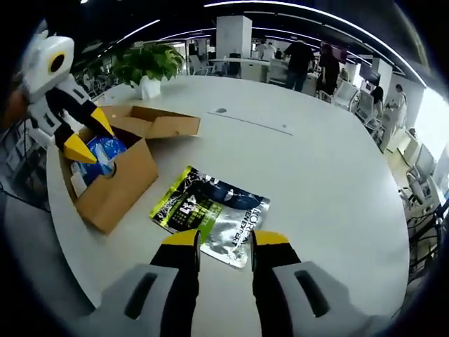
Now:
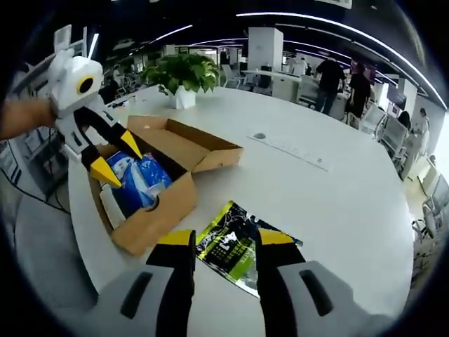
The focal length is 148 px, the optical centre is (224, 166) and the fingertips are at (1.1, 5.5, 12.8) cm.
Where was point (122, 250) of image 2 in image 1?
[90, 224]
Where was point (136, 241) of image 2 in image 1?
[100, 212]
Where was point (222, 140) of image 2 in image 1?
[180, 114]
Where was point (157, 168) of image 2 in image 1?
[119, 146]
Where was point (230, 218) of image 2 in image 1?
[189, 183]
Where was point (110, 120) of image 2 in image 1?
[81, 98]
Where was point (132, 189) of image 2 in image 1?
[96, 164]
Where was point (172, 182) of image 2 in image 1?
[127, 149]
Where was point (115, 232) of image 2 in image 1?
[79, 202]
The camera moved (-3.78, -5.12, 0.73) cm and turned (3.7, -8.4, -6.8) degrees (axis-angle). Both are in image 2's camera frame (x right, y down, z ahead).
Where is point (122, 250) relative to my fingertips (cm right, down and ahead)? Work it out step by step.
Match in image 1: (90, 224)
Lens distortion: too large to triangulate
Estimated depth ≈ 18.8 cm
Right of the camera ≈ -18.6 cm
Down from the camera ≈ 15.3 cm
Offset = (right, down, depth) - fingertips = (-18.6, 15.3, 18.8) - (1.1, 5.5, 12.8) = (-19.7, 9.8, 6.0) cm
If I closed now, would that point be between the fingertips? no
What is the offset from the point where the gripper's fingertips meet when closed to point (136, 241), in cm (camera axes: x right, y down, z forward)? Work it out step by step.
Match in image 1: (100, 212)
Lens distortion: too large to triangulate
Estimated depth ≈ 16.8 cm
Right of the camera ≈ -12.9 cm
Down from the camera ≈ 11.1 cm
Offset = (right, down, depth) - fingertips = (-12.9, 11.1, 16.8) - (1.1, 5.5, 12.8) = (-14.0, 5.6, 4.0) cm
If I closed now, would that point be between the fingertips? no
